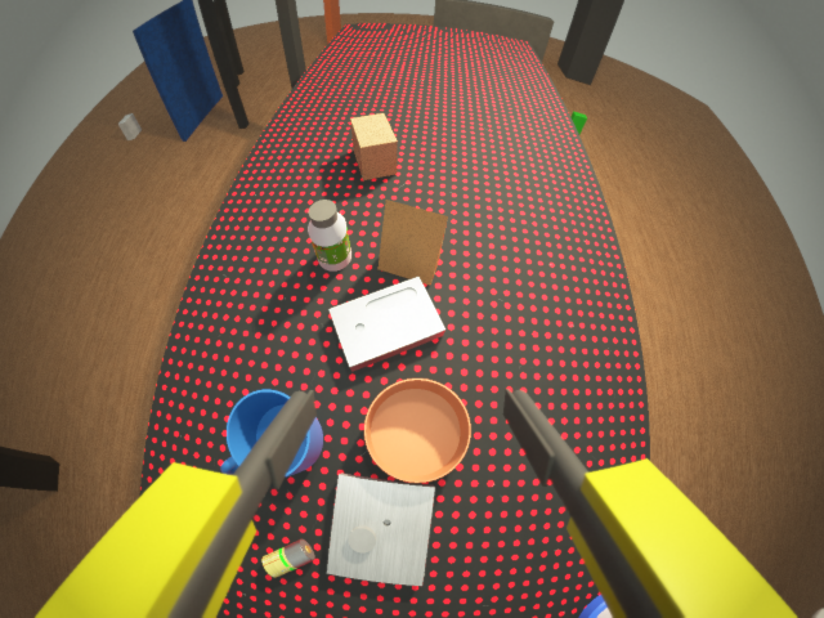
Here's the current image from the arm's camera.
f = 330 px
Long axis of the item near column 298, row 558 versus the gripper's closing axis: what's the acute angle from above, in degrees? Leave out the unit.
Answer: 33
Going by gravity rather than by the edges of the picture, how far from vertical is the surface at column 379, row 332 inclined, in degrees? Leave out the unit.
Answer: 90
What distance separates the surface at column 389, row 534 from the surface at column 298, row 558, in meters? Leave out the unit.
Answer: 0.094
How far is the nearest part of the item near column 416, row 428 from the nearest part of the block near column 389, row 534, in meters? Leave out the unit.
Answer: 0.005
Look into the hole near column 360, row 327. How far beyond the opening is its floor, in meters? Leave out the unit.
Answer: 0.006
